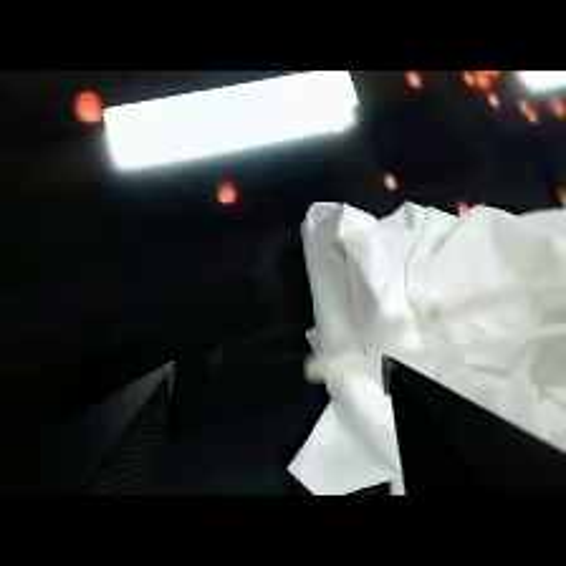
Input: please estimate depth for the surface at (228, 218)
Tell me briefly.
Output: 0.417 metres or so.
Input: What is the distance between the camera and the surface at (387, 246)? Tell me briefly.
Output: The depth is 0.418 metres.
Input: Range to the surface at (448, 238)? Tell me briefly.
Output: Estimated at 0.446 metres.
